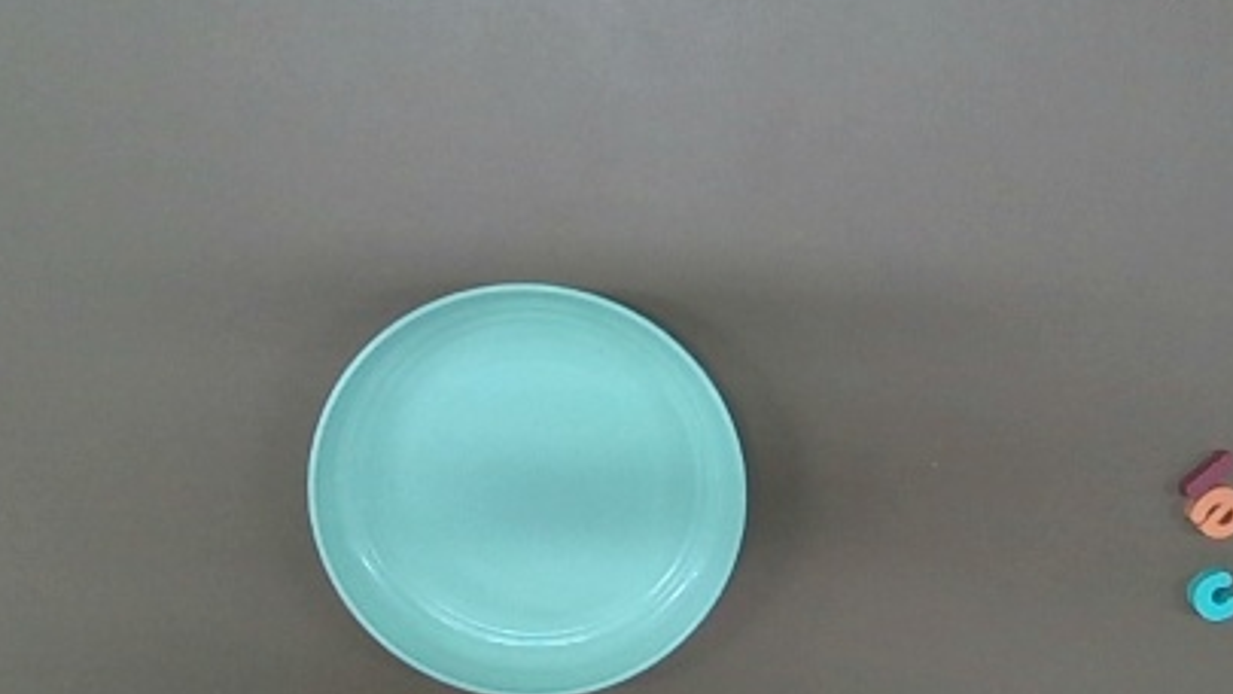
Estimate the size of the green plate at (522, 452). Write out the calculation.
Real size ~ 19.7 cm
Edge pixels: (375, 340), (678, 643)
Size in the image = sqrt((678 - 375)**2 + (643 - 340)**2) = 429 px
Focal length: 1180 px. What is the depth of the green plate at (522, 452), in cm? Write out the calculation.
Distance = focal length * real size / size in the image = 1180 * 19.7 / 429 = 54.2 cm
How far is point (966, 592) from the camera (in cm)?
57.0
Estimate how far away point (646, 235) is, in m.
0.534
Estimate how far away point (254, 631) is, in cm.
56.9
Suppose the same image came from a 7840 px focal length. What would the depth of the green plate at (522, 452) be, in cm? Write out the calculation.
Distance = focal length * real size / size in the image = 7840 * 19.7 / 429 = 360.0 cm
